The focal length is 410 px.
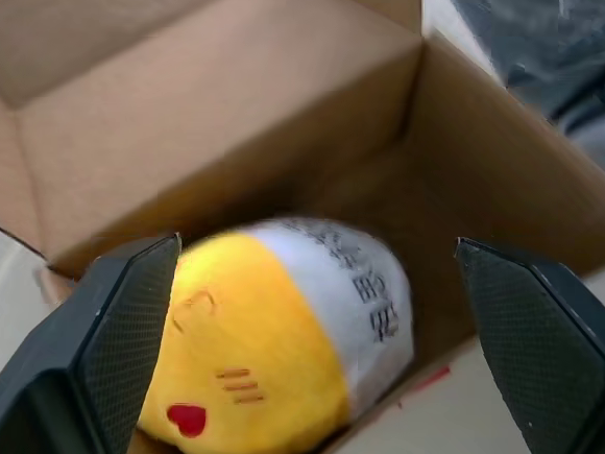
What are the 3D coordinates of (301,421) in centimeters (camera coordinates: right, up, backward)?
(0.0, -5.7, -12.1)

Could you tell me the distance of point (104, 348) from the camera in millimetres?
61

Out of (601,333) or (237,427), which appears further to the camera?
(237,427)

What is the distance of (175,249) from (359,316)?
0.06 metres

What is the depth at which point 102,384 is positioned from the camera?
0.06 meters

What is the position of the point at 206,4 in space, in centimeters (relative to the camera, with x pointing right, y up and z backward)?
(-5.1, 11.7, -21.2)

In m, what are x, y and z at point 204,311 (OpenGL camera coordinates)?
(-0.029, -0.025, -0.121)

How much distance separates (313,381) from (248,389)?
0.02 meters

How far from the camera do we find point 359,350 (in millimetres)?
125

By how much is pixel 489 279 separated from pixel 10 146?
161 millimetres

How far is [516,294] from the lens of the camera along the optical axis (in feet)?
0.25

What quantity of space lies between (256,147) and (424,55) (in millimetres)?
74

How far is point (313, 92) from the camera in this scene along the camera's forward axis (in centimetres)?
15.5

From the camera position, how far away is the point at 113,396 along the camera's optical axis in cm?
6.3

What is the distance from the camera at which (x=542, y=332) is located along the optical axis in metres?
0.07

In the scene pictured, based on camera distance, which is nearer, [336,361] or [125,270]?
[125,270]

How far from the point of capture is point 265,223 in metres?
0.14

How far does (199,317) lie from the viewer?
120 millimetres

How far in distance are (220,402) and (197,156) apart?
3.24 inches

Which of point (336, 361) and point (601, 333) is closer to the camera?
point (601, 333)
